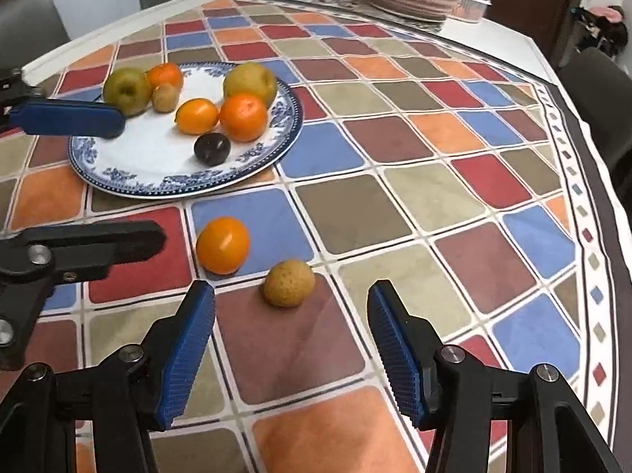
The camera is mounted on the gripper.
### If a robot asked for the leftmost of the green apple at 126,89 and the small brown speckled round fruit at 290,282 picked the green apple, did it make a mistake?
no

### Cropping in from just one edge, from which edge, bottom or top, would the green apple survive longer than the small brown speckled round fruit at 290,282?
bottom

### Cutting a strip off one side of this photo to lose the green apple but keep the small brown speckled round fruit at 290,282, which side should I cut, right or left?
left

### If air were blown at the plate at 151,162 from the outside inward toward the photo's middle, which way would the plate at 151,162 be pushed, left or right?
right

### Which is safer from a crop that removes the top part of the photo, the small brown speckled round fruit at 290,282 or the green apple?
the small brown speckled round fruit

### Say someone nudges the plate at 151,162 straight toward the middle of the picture. Would it slide left or right?
right

